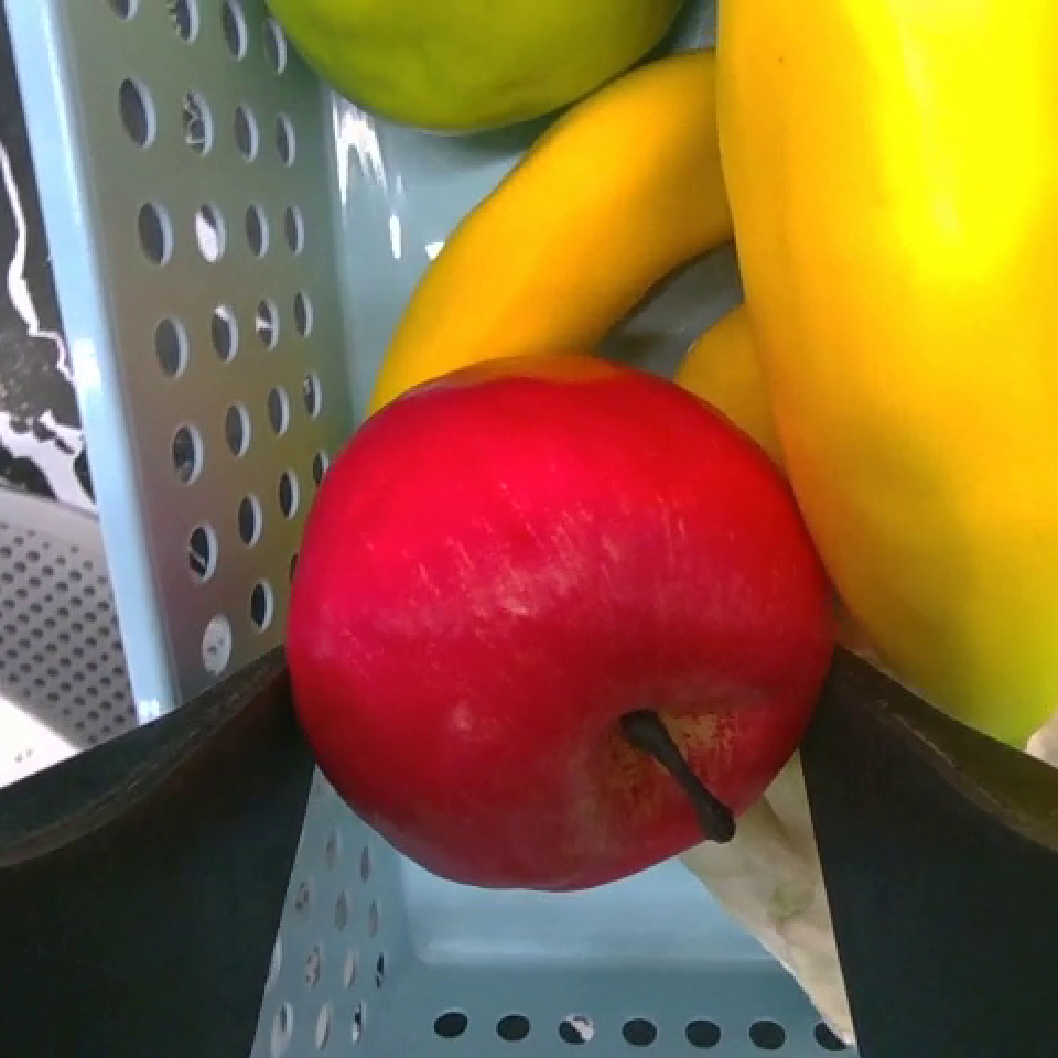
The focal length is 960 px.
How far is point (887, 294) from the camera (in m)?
0.09
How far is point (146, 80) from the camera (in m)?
0.12
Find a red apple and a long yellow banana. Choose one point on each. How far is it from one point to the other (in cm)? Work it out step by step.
Red apple: pixel (558, 644), depth: about 10.7 cm
Long yellow banana: pixel (605, 210), depth: about 15.2 cm
Gap in the image plane: about 6.4 cm
Depth gap = 15.2 - 10.7 = 4.5 cm
Distance = sqrt(gap in the image plane^2 + depth gap^2) = sqrt(6.4^2 + 4.5^2) = 7.8 cm
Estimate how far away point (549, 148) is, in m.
0.15
